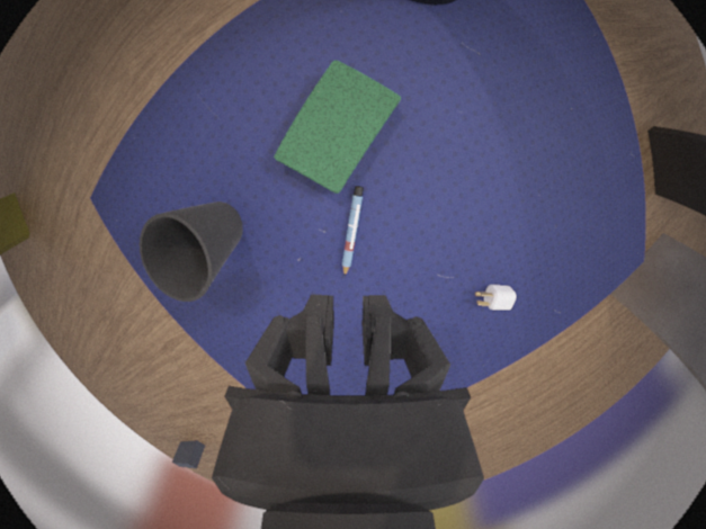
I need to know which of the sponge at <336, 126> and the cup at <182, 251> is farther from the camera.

cup

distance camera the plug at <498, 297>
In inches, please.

10.2

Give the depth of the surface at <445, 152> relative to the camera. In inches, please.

8.7

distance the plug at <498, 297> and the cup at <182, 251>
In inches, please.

13.5

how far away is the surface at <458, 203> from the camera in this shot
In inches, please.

9.5

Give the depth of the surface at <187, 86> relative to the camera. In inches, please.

7.3

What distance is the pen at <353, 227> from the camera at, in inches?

9.7

